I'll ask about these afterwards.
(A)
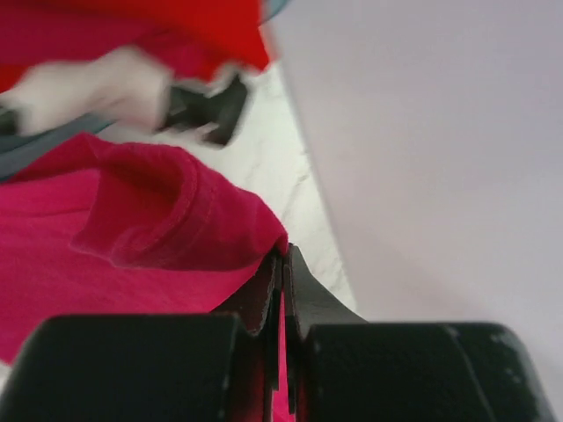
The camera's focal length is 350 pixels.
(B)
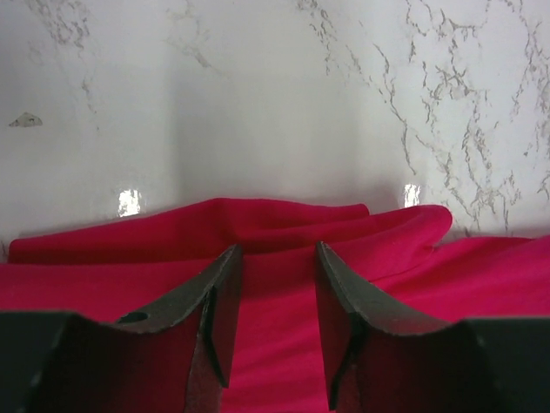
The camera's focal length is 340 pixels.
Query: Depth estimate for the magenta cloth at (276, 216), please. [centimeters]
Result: 16.3
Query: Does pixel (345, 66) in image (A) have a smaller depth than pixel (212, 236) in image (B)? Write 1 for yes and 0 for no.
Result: 0
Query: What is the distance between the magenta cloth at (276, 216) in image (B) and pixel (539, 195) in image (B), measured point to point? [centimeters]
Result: 17.2
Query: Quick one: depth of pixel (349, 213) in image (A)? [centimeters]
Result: 54.5
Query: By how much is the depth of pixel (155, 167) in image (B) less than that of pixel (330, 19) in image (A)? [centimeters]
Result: 18.4
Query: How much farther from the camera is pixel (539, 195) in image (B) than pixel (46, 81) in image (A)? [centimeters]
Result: 4.4
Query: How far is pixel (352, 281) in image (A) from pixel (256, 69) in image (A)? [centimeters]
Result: 56.4
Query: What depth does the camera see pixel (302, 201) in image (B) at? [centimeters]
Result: 17.4
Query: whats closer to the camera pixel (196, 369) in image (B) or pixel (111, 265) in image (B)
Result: pixel (196, 369) in image (B)
